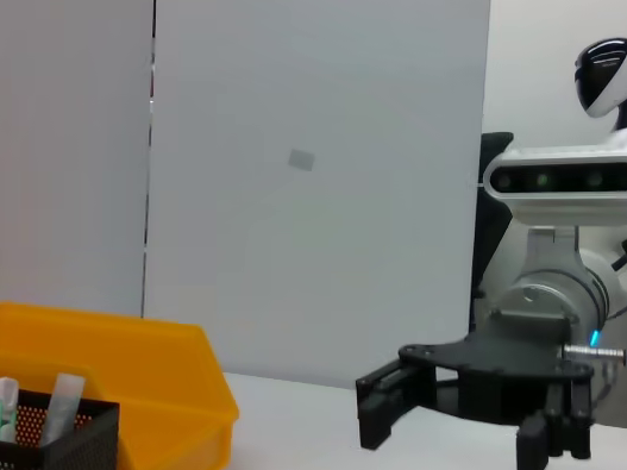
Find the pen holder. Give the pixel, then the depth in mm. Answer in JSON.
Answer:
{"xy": [19, 461], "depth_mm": 308}

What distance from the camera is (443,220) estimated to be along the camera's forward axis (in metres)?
0.81

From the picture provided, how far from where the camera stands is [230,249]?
86.6 cm

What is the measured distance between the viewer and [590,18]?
7.571 ft

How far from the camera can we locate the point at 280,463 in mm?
594

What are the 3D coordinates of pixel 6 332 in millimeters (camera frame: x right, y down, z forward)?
(-241, 77, 564)

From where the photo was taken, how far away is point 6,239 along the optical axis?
663 mm

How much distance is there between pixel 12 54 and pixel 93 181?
17.1 centimetres

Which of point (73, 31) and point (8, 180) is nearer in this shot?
point (8, 180)

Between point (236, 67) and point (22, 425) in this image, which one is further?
point (236, 67)

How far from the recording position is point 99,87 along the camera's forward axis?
2.576 ft

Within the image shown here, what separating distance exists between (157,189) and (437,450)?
454 mm

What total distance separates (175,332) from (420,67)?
43.8cm

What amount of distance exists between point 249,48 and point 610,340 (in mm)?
1804

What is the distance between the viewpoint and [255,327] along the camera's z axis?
0.86 meters

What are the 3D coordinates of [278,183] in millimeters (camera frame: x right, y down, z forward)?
(-41, -60, 849)

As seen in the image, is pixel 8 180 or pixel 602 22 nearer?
pixel 8 180

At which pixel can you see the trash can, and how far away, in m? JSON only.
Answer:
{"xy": [149, 371], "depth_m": 0.533}

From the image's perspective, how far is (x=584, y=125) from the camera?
2319mm
